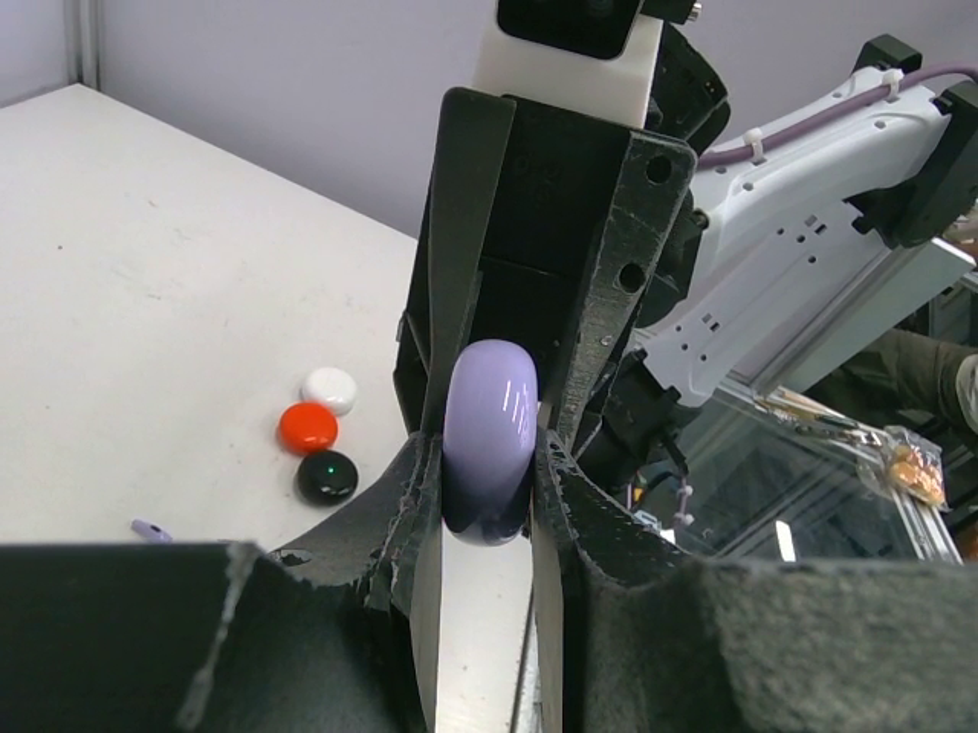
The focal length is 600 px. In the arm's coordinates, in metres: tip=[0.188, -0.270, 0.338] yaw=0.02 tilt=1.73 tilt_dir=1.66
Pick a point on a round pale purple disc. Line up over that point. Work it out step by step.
Round pale purple disc: pixel (491, 411)
Going straight down, the gripper lands at: (490, 444)
Offset right in the image ≈ -0.007 m
Offset up in the image ≈ -0.012 m, after correcting for the viewing angle (in raw pixels, the point is above the landing spot)
Image right, in the arm's axes = (cos(yaw), sin(yaw)) = (cos(0.02), sin(0.02)) = (1.000, 0.020)
Image up, in the arm's axes = (-sin(yaw), cos(yaw)) = (-0.020, 1.000)
Move = offset right × image right + offset up × image up = -0.007 × (1.000, 0.020) + (-0.012) × (-0.020, 1.000) = (-0.007, -0.012) m
Target = tip + move = (0.188, -0.270) + (-0.007, -0.012) = (0.181, -0.282) m
Length of the move = √((-0.007)² + (-0.012)²) = 0.014 m
Lined up to begin with (within 0.02 m)? 0.014 < 0.02, so yes
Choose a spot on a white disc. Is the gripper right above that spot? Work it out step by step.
White disc: pixel (330, 388)
Going straight down, the gripper lands at: (490, 444)
Offset right in the image ≈ -0.050 m
Offset up in the image ≈ 0.295 m
Image right, in the arm's axes = (cos(yaw), sin(yaw)) = (cos(0.02), sin(0.02)) = (1.000, 0.020)
Image up, in the arm's axes = (-sin(yaw), cos(yaw)) = (-0.020, 1.000)
Move = offset right × image right + offset up × image up = -0.050 × (1.000, 0.020) + 0.295 × (-0.020, 1.000) = (-0.056, 0.294) m
Target = tip + move = (0.188, -0.270) + (-0.056, 0.294) = (0.132, 0.024) m
Length of the move = √((-0.056)² + 0.294²) = 0.299 m
Lined up (within 0.02 m)? 0.299 ≥ 0.02, so no
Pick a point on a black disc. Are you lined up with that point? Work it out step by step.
Black disc: pixel (327, 477)
Going straight down, the gripper lands at: (490, 444)
Offset right in the image ≈ -0.031 m
Offset up in the image ≈ 0.201 m, after correcting for the viewing angle (in raw pixels, the point is below the landing spot)
Image right, in the arm's axes = (cos(yaw), sin(yaw)) = (cos(0.02), sin(0.02)) = (1.000, 0.020)
Image up, in the arm's axes = (-sin(yaw), cos(yaw)) = (-0.020, 1.000)
Move = offset right × image right + offset up × image up = -0.031 × (1.000, 0.020) + 0.201 × (-0.020, 1.000) = (-0.035, 0.200) m
Target = tip + move = (0.188, -0.270) + (-0.035, 0.200) = (0.153, -0.070) m
Length of the move = √((-0.035)² + 0.200²) = 0.203 m
Lined up (within 0.02 m)? 0.203 ≥ 0.02, so no
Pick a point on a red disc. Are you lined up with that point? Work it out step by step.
Red disc: pixel (307, 426)
Going straight down, the gripper lands at: (490, 444)
Offset right in the image ≈ -0.058 m
Offset up in the image ≈ 0.245 m
Image right, in the arm's axes = (cos(yaw), sin(yaw)) = (cos(0.02), sin(0.02)) = (1.000, 0.020)
Image up, in the arm's axes = (-sin(yaw), cos(yaw)) = (-0.020, 1.000)
Move = offset right × image right + offset up × image up = -0.058 × (1.000, 0.020) + 0.245 × (-0.020, 1.000) = (-0.063, 0.244) m
Target = tip + move = (0.188, -0.270) + (-0.063, 0.244) = (0.125, -0.026) m
Length of the move = √((-0.063)² + 0.244²) = 0.252 m
Lined up (within 0.02 m)? 0.252 ≥ 0.02, so no
